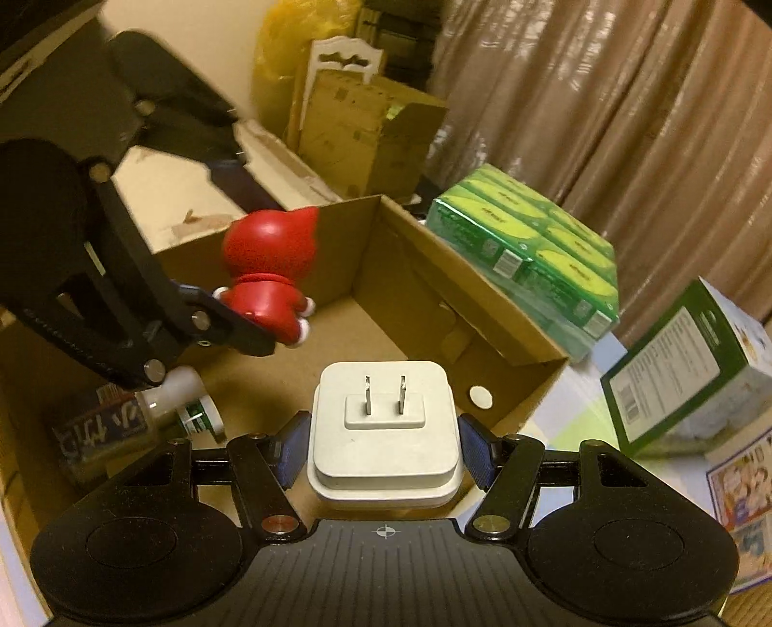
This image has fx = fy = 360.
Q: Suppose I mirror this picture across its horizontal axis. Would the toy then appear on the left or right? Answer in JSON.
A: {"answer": "left"}
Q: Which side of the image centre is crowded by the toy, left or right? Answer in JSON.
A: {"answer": "left"}
